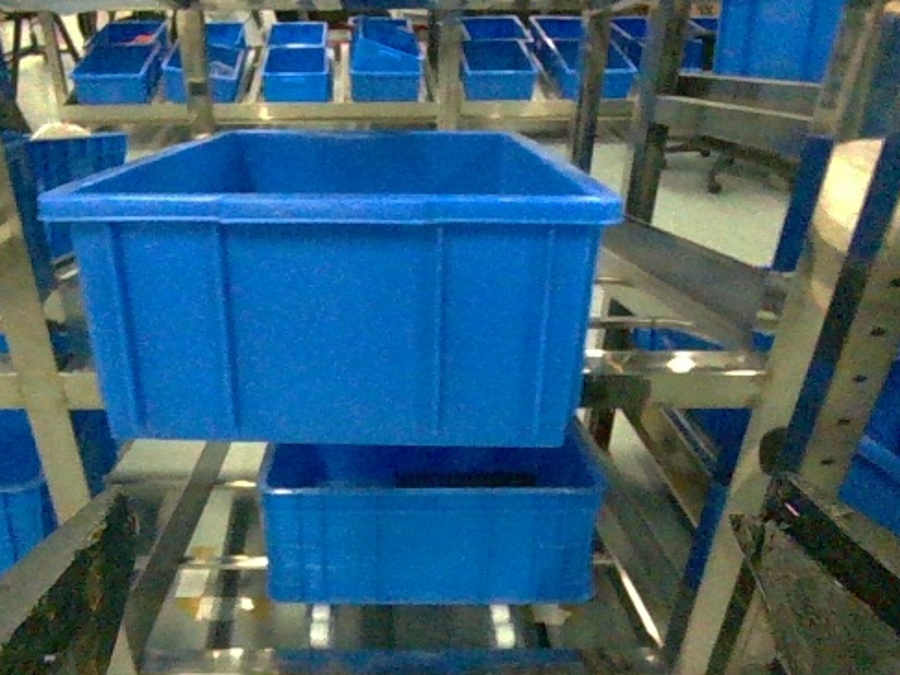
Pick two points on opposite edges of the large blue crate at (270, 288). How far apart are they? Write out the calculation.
Actual span ≈ 31.3 cm
Endpoints: (84, 288), (590, 288)
Apparent span = 590 − 84 = 506 px
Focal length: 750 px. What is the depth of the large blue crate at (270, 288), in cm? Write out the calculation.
Depth = focal length × actual span ÷ apparent span = 750 × 31.3 ÷ 506 = 46.4 cm
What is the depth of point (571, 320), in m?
0.464
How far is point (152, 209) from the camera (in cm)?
43.2
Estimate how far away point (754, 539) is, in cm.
10.4
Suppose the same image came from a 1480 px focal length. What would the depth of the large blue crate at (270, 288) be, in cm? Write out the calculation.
Depth = focal length × actual span ÷ apparent span = 1480 × 31.3 ÷ 506 = 91.5 cm
